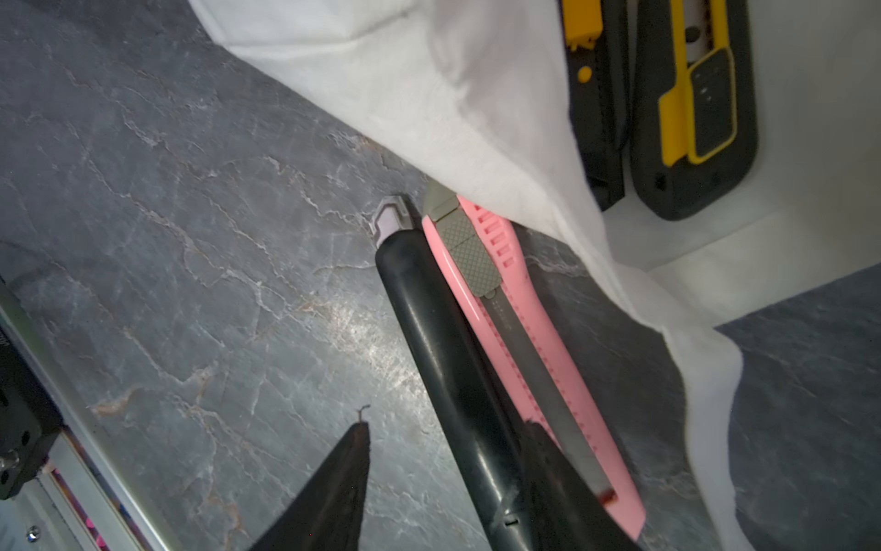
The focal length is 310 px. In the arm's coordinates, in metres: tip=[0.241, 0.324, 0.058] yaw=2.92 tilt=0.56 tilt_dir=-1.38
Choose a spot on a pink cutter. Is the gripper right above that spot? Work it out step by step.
Pink cutter: at (493, 228)
Going straight down, the gripper lands at: (459, 411)
Gap right in the picture ~ 0.014 m
Gap up in the picture ~ 0.067 m
Picture right, in the arm's axes = (cos(yaw), sin(yaw)) = (cos(2.92), sin(2.92)) = (-0.976, 0.220)
Picture up, in the arm's axes = (-sin(yaw), cos(yaw)) = (-0.220, -0.976)
Move = gap right * picture right + gap up * picture up = 0.014 * (-0.976, 0.220) + 0.067 * (-0.220, -0.976) = (-0.028, -0.062) m
Goal = tip + move = (0.241, 0.324) + (-0.028, -0.062) = (0.213, 0.262) m
Length of the move = sqrt((-0.028)**2 + (-0.062)**2) = 0.068 m
Lined up (within 0.02 m)? 0.068 >= 0.02, so no
